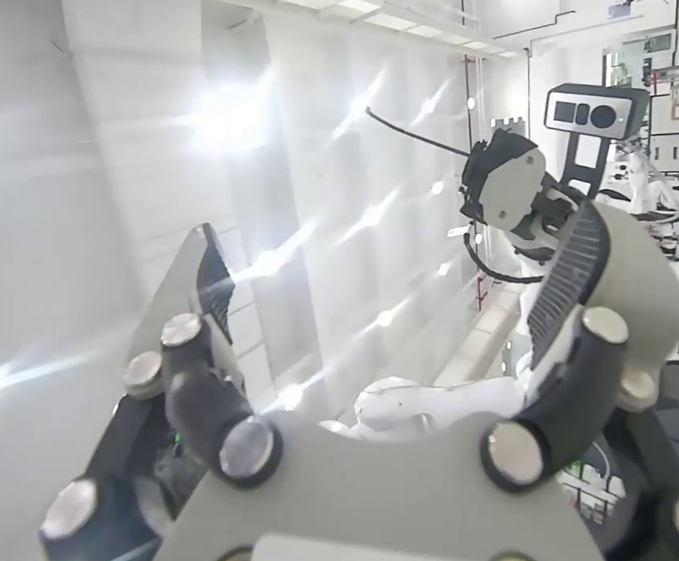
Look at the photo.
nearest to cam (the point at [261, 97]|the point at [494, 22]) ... the point at [261, 97]
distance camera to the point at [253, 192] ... 3.99 metres
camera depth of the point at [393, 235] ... 5.84 metres
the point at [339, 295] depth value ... 5.17 metres
